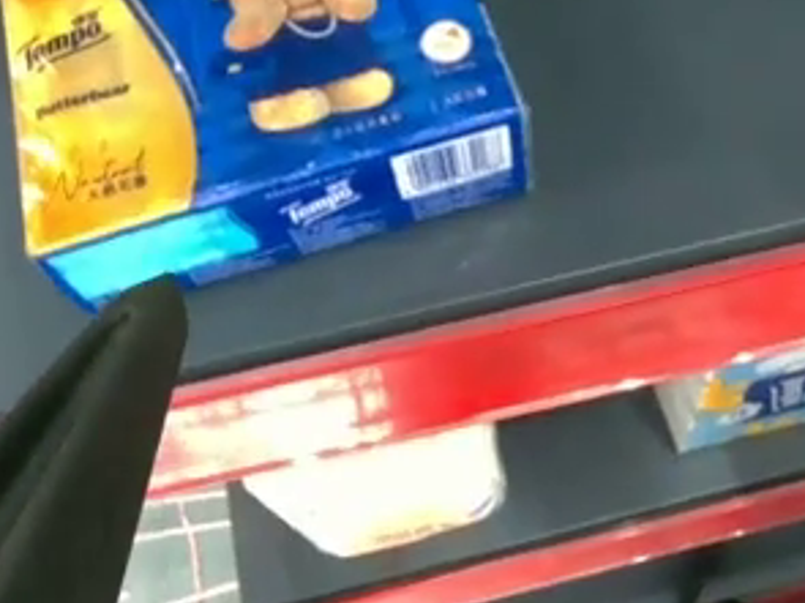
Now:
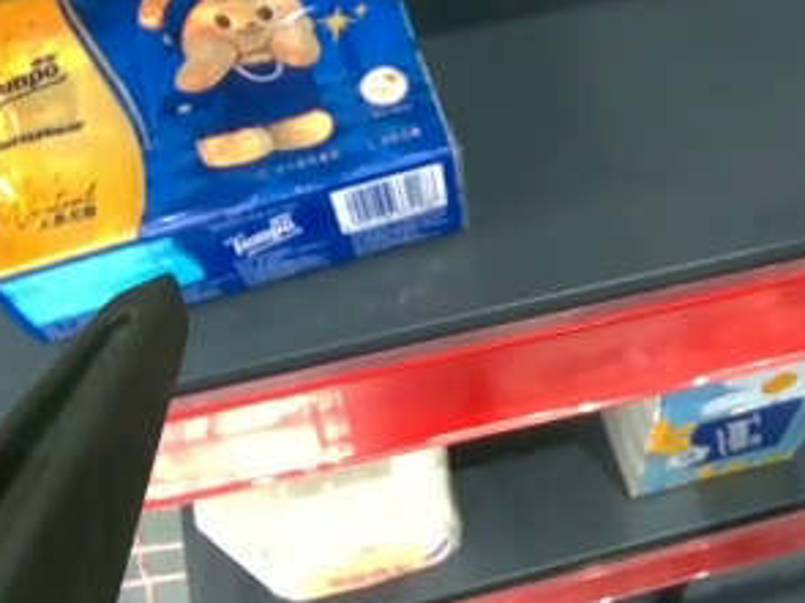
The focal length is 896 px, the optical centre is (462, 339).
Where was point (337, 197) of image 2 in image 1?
[397, 162]
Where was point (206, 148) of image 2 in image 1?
[258, 111]
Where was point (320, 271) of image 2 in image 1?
[377, 238]
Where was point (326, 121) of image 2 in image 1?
[385, 80]
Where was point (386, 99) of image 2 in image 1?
[448, 56]
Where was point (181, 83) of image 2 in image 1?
[230, 40]
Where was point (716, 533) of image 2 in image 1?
[758, 491]
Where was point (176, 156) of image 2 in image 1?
[227, 120]
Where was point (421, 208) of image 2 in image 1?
[485, 172]
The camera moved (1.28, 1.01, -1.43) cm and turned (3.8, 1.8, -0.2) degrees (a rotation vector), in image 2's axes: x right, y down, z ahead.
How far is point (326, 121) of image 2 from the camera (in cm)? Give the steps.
Match in image 1: (385, 80)
Lens distortion: small
With the camera's turn undone = (385, 80) rotated by (-3.8, -1.8, 0.2) degrees = (359, 142)
Parallax in x = 359 - 326 = 33 px
Pixels from centre = 359 - 462 = -103 px
Depth = (focal length * move right - pixels from centre * move ahead) / parallax = (896 * 1.28 - (-103) * (-1.43)) / 33 = (1146.88 - 147.29) / 33 = 999.59 / 33 = 30.3 cm
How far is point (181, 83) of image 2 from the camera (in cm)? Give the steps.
Match in image 1: (230, 40)
Lens distortion: small
With the camera's turn undone = (230, 40) rotated by (-3.8, -1.8, 0.2) degrees = (206, 102)
Parallax in x = 206 - 181 = 25 px
Pixels from centre = 206 - 462 = -256 px
Depth = (focal length * move right - pixels from centre * move ahead) / parallax = (896 * 1.28 - (-256) * (-1.43)) / 25 = (1146.88 - 366.08) / 25 = 780.8 / 25 = 31.2 cm
